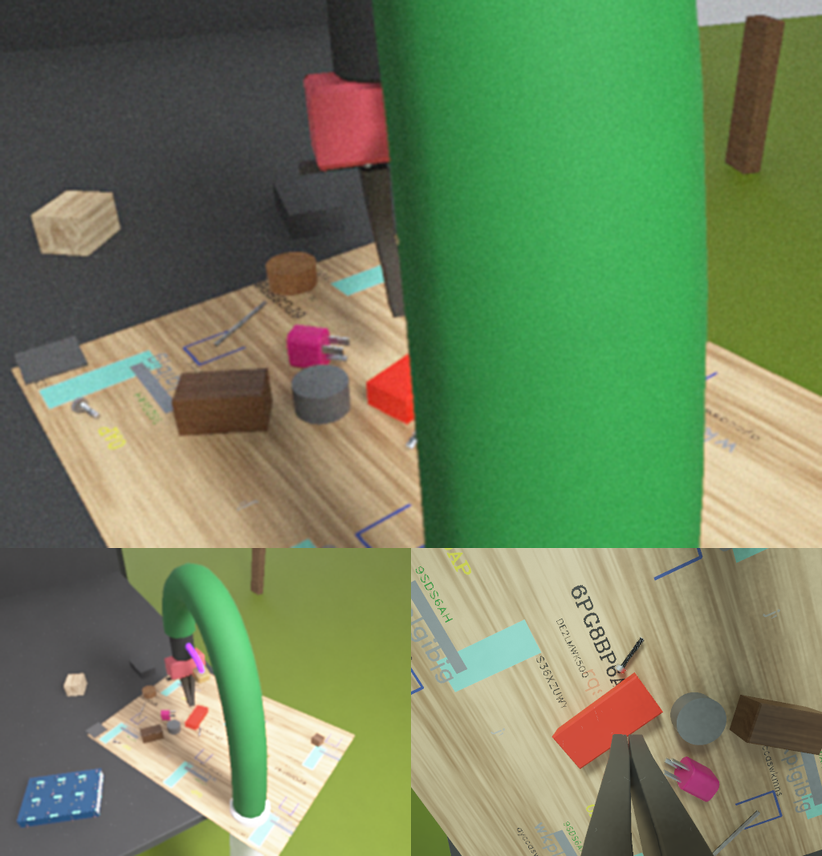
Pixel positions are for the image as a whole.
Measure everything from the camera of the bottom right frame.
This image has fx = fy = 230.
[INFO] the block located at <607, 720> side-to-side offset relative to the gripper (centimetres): 1.3 left
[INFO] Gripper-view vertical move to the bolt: up
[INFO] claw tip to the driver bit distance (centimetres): 17.9
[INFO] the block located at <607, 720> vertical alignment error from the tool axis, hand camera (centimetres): 0.3 up
